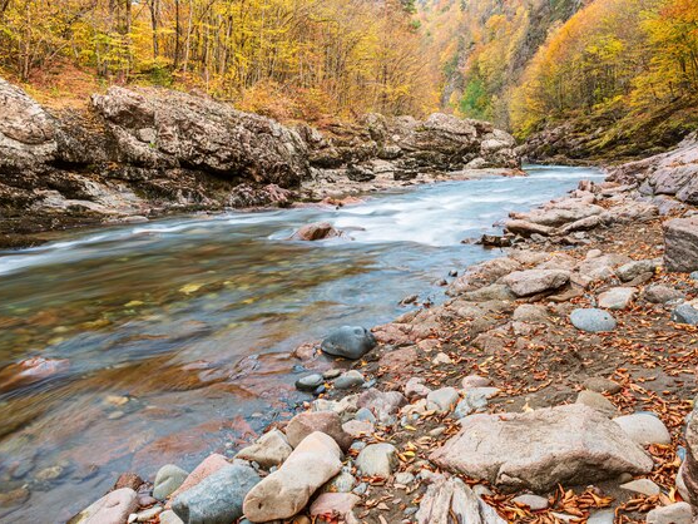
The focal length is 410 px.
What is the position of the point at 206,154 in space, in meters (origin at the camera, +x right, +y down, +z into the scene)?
(-5.56, -4.18, 16.08)

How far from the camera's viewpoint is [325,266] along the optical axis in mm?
8855

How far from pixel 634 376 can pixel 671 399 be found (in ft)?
1.27

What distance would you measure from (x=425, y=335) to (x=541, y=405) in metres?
1.98

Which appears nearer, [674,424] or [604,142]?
[674,424]

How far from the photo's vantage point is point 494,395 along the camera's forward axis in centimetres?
304

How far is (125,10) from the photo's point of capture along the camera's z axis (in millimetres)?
19550

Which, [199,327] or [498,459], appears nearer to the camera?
[498,459]

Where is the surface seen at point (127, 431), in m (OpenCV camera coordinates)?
(-1.88, 1.44, 3.52)

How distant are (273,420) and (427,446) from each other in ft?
4.99

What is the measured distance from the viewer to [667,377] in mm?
2713

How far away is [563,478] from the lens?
188 centimetres

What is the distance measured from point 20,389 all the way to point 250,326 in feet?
8.17

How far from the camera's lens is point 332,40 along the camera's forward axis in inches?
1300

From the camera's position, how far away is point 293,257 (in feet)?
31.6

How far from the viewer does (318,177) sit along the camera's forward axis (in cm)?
2270

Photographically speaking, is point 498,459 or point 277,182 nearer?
point 498,459

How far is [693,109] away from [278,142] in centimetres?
2493

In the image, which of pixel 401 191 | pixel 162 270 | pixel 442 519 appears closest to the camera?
pixel 442 519

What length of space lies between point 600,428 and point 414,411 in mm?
1349

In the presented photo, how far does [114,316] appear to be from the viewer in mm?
6204

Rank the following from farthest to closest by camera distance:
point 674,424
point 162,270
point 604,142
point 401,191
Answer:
point 604,142, point 401,191, point 162,270, point 674,424

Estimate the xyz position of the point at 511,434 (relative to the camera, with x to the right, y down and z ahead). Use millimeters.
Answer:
(877, 927, 2172)
